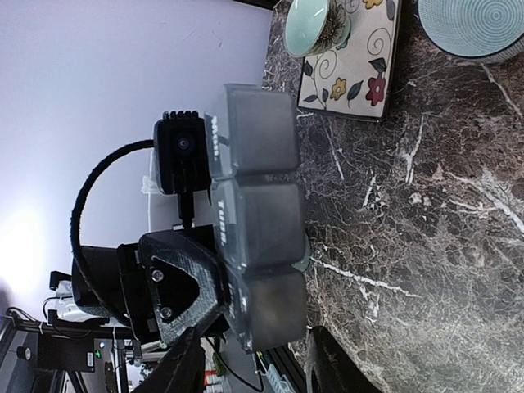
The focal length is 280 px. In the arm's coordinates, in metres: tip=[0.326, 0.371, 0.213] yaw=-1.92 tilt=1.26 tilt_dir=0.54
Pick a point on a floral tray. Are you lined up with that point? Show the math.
Floral tray: pixel (346, 79)
Spot straight below the gripper: (486, 277)
Error right in the picture ≈ -0.140 m
Error up in the picture ≈ 0.254 m
Picture right, in the arm's axes = (cos(yaw), sin(yaw)) = (cos(-1.92), sin(-1.92)) = (-0.342, -0.940)
Picture up, in the arm's axes = (-sin(yaw), cos(yaw)) = (0.940, -0.342)
Move = error right × picture right + error up × picture up = -0.140 × (-0.342, -0.940) + 0.254 × (0.940, -0.342) = (0.287, 0.045) m
Goal = tip + move = (0.326, 0.371) + (0.287, 0.045) = (0.613, 0.416) m
Length of the move = √(0.287² + 0.045²) = 0.291 m
Lined up (within 0.02 m)? 0.291 ≥ 0.02, so no
